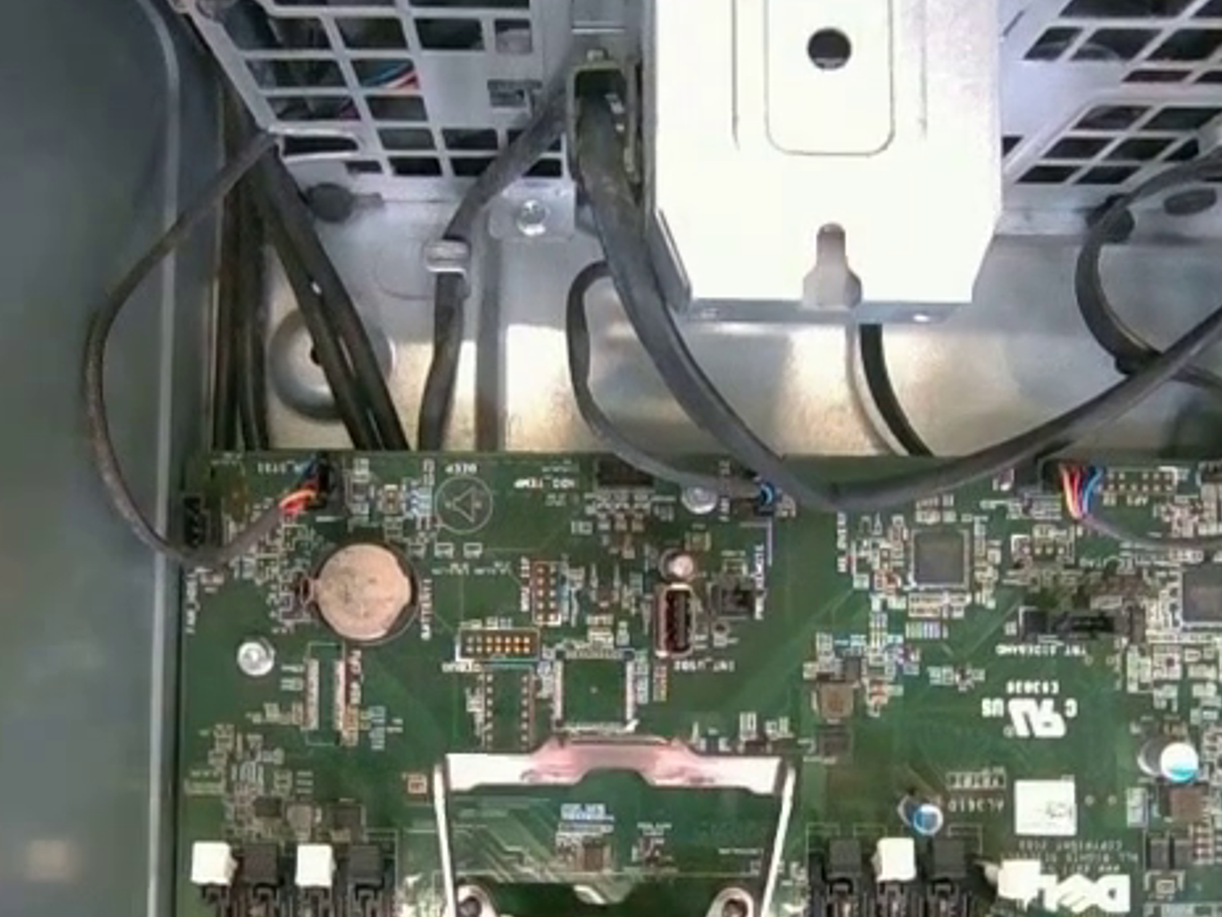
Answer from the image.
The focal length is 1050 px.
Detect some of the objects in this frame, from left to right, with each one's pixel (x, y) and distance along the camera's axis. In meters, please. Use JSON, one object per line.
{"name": "black cable", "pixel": [288, 220], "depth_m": 0.230}
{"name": "black cable", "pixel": [333, 357], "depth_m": 0.233}
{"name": "black cable", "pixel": [546, 125], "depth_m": 0.199}
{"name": "black cable", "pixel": [870, 341], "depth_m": 0.229}

